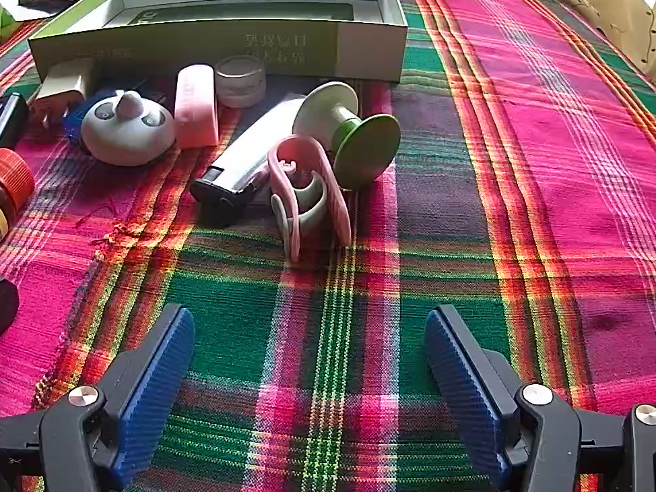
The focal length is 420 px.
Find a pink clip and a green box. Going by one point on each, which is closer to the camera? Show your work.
Pink clip: pixel (299, 206), depth ≈ 14.3 cm
Green box: pixel (205, 8), depth ≈ 31.4 cm
Depths: 14.3 < 31.4
Closer: pink clip
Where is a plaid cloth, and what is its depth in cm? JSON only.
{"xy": [310, 489], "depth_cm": 8.9}
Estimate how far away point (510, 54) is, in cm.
26.4
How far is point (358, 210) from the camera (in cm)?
15.8
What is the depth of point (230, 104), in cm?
20.6
